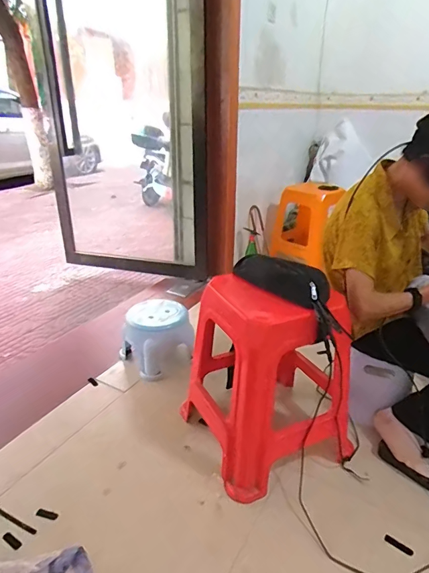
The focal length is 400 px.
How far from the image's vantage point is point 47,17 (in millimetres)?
2328

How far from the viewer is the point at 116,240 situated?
8.508ft

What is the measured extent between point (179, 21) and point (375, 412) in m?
1.847

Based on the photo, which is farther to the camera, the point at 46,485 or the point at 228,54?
the point at 228,54

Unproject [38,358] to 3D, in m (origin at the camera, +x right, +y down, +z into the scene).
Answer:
(-0.668, 0.274, 1.527)

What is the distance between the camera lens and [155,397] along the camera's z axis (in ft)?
4.253

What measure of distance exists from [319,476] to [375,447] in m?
0.220

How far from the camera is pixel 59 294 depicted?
1.994 metres

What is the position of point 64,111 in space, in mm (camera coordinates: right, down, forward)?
(-894, -1041, 2398)

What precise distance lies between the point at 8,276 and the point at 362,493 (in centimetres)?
185.9

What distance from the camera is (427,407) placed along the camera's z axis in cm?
111.9

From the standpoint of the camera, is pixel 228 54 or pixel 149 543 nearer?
pixel 149 543

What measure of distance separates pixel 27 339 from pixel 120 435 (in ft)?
2.291

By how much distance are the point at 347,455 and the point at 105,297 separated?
1.353 meters

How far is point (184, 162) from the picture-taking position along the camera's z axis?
207.5cm

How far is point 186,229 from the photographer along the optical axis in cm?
210.7

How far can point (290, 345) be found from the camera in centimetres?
91.9

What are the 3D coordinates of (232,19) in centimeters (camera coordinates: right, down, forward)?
(8.2, -122.9, 185.5)

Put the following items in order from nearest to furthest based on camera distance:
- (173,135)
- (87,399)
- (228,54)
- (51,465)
(51,465)
(87,399)
(228,54)
(173,135)

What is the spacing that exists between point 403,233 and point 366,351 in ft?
1.151

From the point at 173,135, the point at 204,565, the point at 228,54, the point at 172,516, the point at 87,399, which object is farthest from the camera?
the point at 173,135

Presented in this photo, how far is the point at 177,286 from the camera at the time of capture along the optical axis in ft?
6.728
